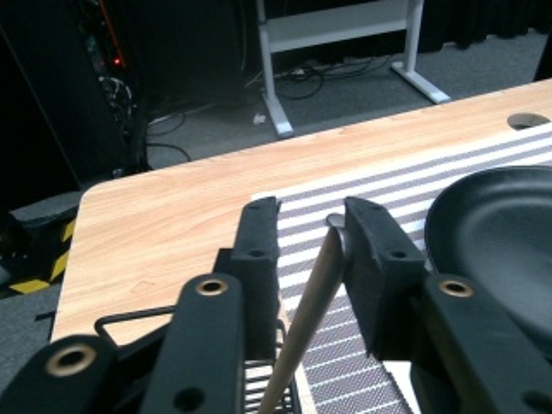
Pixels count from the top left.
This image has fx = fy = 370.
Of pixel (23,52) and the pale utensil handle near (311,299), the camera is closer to the pale utensil handle near (311,299).
